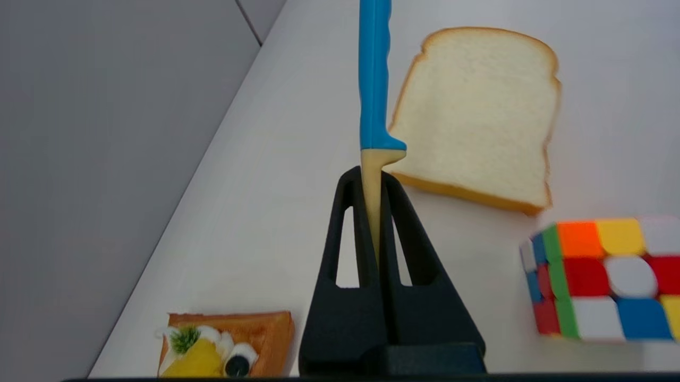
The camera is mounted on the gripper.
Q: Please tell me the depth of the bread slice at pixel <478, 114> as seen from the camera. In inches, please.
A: 9.1 inches
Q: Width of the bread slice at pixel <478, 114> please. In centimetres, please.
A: 10.2 centimetres
